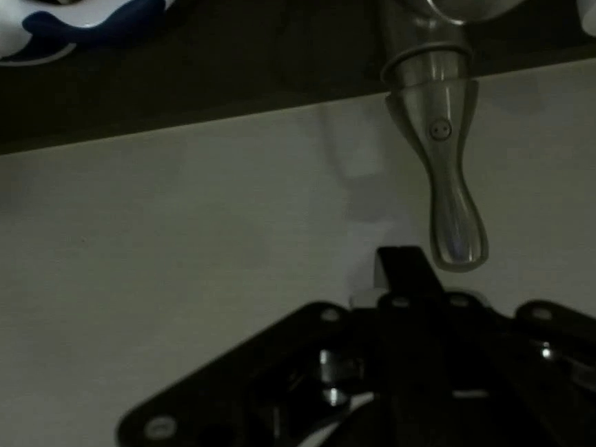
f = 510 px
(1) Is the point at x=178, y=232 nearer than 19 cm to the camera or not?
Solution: no
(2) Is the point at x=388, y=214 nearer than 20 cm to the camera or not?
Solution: no
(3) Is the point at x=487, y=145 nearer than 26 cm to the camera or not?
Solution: no
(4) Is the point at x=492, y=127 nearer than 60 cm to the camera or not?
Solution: yes
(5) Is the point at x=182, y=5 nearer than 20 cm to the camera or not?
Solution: no
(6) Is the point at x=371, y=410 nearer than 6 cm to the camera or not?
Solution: no
